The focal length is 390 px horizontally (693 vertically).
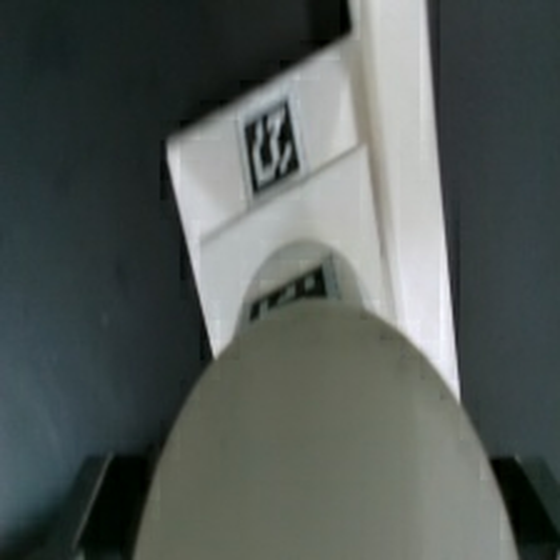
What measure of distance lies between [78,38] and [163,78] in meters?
0.035

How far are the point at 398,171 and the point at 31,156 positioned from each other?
15.7 centimetres

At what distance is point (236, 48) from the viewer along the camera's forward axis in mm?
171

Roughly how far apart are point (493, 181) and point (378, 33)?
87 millimetres

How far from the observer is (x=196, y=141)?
16.5 centimetres

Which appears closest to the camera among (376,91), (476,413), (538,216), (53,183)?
(376,91)

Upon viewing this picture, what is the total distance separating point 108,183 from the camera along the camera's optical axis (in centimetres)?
17.8

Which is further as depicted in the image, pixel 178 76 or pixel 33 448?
pixel 33 448

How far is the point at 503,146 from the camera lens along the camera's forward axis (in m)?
0.191

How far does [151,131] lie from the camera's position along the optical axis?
0.175 meters

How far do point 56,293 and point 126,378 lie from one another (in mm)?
39

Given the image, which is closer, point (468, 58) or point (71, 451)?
point (468, 58)

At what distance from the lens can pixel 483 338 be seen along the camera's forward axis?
212mm

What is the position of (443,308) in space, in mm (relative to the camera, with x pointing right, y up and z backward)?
(69, -8, -171)

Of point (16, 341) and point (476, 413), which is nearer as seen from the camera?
point (16, 341)

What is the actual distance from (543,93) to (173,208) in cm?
17.7

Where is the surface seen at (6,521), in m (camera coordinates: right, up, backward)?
(-0.147, -0.073, -0.208)

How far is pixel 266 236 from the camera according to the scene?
12.3 cm

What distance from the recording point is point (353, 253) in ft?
0.416

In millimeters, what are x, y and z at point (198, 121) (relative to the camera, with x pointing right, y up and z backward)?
(-38, 39, -176)

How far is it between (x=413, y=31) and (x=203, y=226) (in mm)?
93

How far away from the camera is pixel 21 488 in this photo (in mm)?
205

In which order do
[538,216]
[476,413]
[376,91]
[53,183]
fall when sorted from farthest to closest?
1. [476,413]
2. [538,216]
3. [53,183]
4. [376,91]
